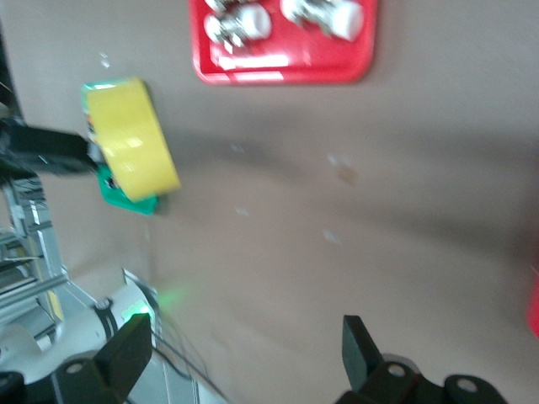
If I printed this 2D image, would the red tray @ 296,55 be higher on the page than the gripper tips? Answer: yes
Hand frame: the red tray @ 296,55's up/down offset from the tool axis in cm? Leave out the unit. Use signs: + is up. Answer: 24.5
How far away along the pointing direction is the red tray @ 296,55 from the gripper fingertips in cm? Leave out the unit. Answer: 35.8
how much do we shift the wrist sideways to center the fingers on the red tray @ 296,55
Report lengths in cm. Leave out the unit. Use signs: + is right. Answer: 5.2
